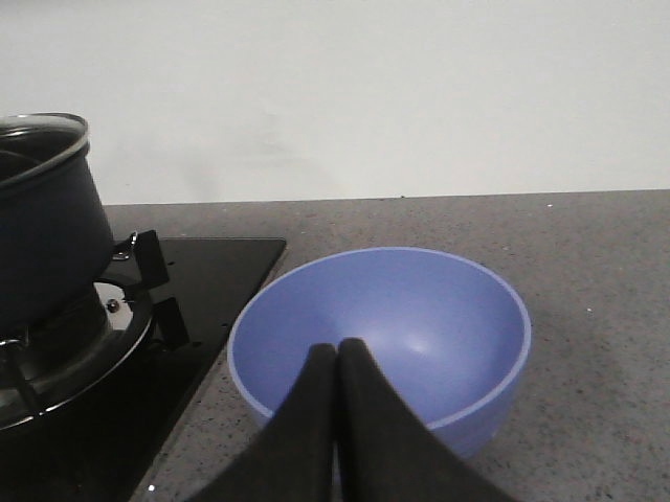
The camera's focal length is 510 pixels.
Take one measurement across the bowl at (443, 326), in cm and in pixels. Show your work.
Real size ≈ 14.6 cm
Edge pixels: (236, 320), (523, 365)
Size in pixels = √((523 - 236)² + (365 - 320)²) = 291 px
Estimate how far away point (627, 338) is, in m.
0.331
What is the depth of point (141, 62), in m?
0.552
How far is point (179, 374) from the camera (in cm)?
34.7
